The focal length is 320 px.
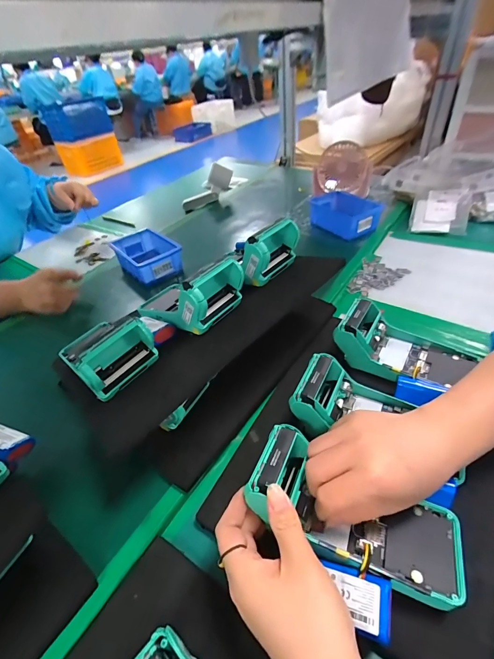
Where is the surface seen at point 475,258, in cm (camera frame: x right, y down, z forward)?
(43.5, -13.5, 61.7)

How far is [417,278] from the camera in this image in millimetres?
590

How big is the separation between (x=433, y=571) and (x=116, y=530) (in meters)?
0.271

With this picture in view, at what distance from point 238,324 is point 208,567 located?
0.788ft

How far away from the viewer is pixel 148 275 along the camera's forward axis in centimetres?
60.9

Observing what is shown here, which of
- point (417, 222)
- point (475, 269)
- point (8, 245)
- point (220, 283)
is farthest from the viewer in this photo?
point (8, 245)

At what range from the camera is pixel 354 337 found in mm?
394

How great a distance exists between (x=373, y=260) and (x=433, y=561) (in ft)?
1.678

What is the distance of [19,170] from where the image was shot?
30.76 inches

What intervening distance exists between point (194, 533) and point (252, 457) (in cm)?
9.1

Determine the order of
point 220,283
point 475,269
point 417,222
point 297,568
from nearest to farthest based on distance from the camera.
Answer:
point 297,568 < point 220,283 < point 475,269 < point 417,222

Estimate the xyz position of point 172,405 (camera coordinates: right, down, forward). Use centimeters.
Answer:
(-6.8, 7.0, 29.7)

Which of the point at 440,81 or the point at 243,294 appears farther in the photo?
the point at 440,81

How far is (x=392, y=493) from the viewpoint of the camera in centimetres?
23.6

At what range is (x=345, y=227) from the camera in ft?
2.260

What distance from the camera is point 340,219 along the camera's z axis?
0.694 metres

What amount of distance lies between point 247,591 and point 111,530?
0.156 meters

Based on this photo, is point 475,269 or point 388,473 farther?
point 475,269

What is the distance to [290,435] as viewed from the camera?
29.7 centimetres

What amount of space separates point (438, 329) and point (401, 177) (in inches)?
20.54

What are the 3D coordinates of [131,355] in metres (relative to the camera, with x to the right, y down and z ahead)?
(-0.126, 0.028, 0.351)

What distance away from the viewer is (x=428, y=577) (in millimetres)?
242

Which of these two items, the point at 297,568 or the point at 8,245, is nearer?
the point at 297,568
